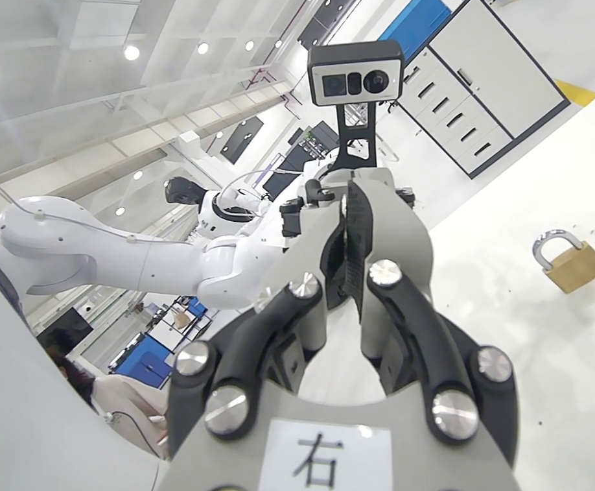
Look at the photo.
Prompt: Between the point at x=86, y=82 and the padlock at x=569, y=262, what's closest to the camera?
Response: The padlock at x=569, y=262.

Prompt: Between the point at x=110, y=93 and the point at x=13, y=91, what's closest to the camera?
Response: The point at x=13, y=91.

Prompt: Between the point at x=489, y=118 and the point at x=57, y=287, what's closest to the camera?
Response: The point at x=57, y=287.

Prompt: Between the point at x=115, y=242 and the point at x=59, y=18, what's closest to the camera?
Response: The point at x=115, y=242.

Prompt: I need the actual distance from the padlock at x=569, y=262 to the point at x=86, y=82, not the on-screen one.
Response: Approximately 4.50 m.

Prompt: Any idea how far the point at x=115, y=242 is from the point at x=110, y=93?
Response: Approximately 4.31 m.

